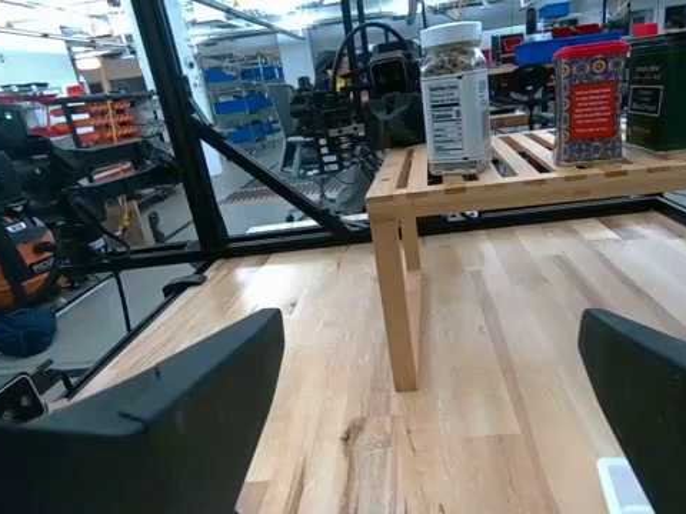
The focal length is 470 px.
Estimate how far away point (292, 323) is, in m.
0.528
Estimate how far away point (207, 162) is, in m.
0.761
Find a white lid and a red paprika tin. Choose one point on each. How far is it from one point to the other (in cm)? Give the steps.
White lid: at (465, 30), depth ≈ 32.7 cm
Red paprika tin: at (588, 63), depth ≈ 31.7 cm
Offset across the image ≈ 8.7 cm
Depth offset = 32.7 − 31.7 = 1.0 cm
Total distance = √(offset across the image² + depth offset²) = √(8.7² + 1.0²) = 8.8 cm
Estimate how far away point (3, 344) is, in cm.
233.7
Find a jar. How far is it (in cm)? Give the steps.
Position in the image: (455, 66)
Opposite edges: (423, 100), (486, 96)
Apparent span = √((486 − 423)² + (100 − 96)²) = 63 px
True span ≈ 4.7 cm
Depth = focal length × true span ÷ apparent span = 470 × 4.7 ÷ 63 = 35.1 cm
